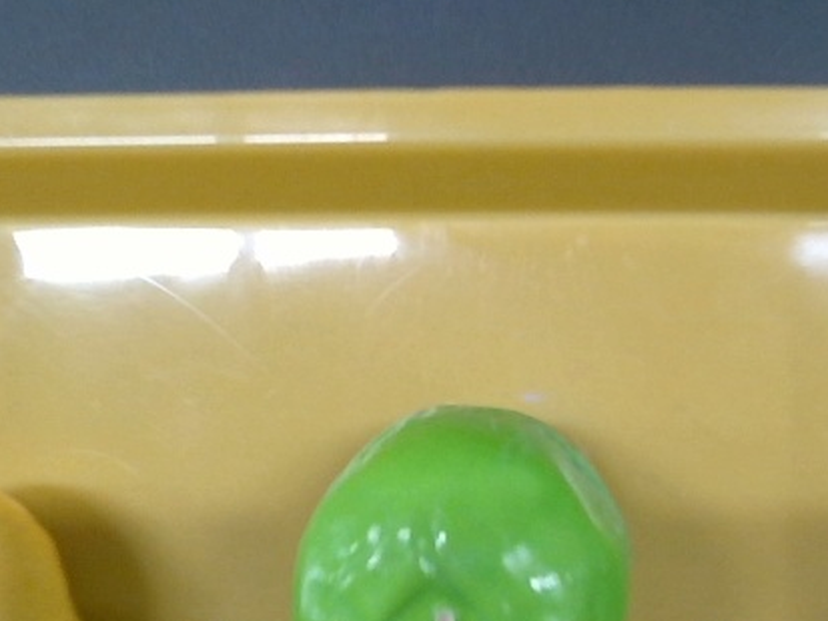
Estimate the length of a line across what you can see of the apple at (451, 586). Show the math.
Real size ≈ 6.3 cm
Endpoints: (295, 586), (628, 586)
Apparent size = 628 − 295 = 333 px
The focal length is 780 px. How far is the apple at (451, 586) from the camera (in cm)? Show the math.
Distance = focal length × real size ÷ apparent size = 780 × 6.3 ÷ 333 = 14.8 cm
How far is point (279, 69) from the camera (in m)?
0.213
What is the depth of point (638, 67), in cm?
20.9
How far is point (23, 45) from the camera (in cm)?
21.6
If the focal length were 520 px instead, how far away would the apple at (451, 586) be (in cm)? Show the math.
Distance = focal length × real size ÷ apparent size = 520 × 6.3 ÷ 333 = 9.8 cm
